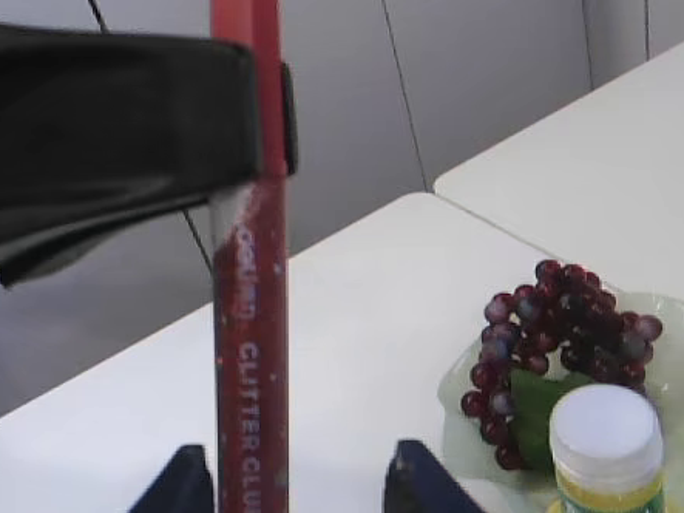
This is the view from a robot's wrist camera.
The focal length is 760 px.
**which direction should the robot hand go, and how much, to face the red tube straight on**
Adjust 1 centimetre to the left and 4 centimetres up.

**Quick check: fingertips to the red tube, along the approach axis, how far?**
Around 2 centimetres forward.

